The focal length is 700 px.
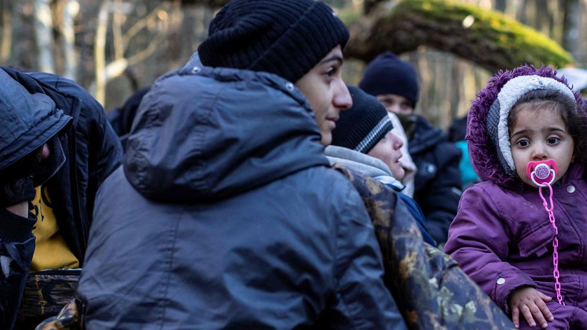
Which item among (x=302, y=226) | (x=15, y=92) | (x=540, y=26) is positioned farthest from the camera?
(x=540, y=26)

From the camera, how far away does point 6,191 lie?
2885 mm

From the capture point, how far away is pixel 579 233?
8.61ft

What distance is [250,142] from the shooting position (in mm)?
1874

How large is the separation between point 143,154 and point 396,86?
12.6 ft

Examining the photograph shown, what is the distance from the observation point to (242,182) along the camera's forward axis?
6.12 feet

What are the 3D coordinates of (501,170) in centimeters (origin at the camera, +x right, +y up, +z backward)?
(84, -2, -280)

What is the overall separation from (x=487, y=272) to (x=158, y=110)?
52.3 inches

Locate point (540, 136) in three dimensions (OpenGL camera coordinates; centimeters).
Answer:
(97, 11, -272)

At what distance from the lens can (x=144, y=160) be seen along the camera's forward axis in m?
1.92

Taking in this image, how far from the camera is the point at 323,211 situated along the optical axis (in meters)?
1.87

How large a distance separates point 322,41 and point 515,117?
3.10 feet

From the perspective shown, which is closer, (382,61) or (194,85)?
(194,85)

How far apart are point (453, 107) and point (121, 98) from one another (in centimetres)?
978

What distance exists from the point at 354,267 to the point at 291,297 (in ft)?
0.61

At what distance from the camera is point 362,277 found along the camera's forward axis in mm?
1860

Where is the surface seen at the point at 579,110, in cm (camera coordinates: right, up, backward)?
(113, 22, -274)

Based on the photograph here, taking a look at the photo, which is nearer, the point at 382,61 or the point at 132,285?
the point at 132,285

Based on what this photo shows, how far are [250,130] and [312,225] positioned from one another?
302mm

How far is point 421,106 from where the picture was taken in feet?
66.4

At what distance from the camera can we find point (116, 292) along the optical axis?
190 centimetres

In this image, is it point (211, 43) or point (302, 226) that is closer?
point (302, 226)

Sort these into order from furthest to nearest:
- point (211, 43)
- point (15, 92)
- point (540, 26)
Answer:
point (540, 26) → point (15, 92) → point (211, 43)
